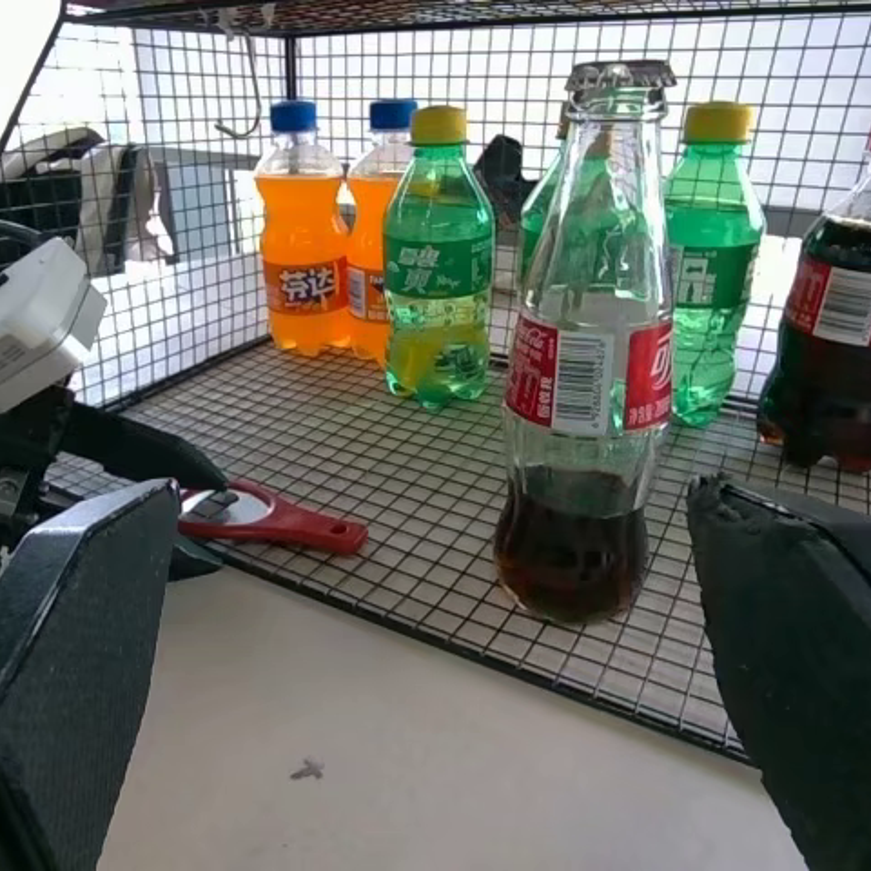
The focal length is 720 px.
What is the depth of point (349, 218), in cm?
45.7
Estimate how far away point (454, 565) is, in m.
0.290
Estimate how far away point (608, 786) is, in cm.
20.0
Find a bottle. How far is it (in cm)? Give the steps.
Position in the image: (588, 389)
Opposite edges: (573, 618), (609, 62)
Size in the image = √((609 - 573)² + (618 - 62)²) = 557 px
Real size ≈ 17.7 cm
Depth = focal length · real size / size in the image = 720 · 17.7 / 557 = 22.9 cm
